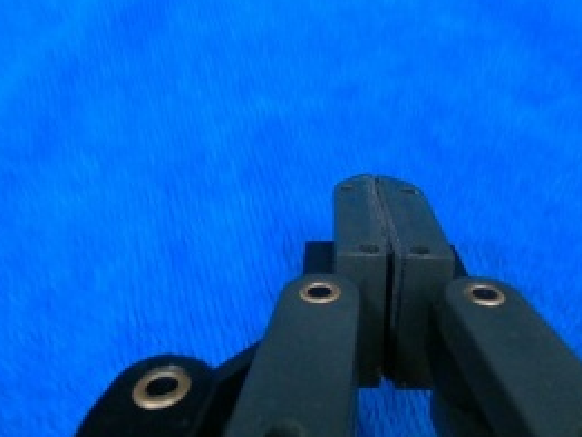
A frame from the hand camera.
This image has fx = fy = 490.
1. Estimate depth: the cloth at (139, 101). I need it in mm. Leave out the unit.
164
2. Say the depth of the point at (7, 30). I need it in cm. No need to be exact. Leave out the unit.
18
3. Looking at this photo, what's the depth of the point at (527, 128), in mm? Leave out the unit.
141
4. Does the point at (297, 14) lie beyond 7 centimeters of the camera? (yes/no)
yes
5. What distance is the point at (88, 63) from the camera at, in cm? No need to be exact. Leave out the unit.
17
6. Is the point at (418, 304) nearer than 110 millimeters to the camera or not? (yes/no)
yes
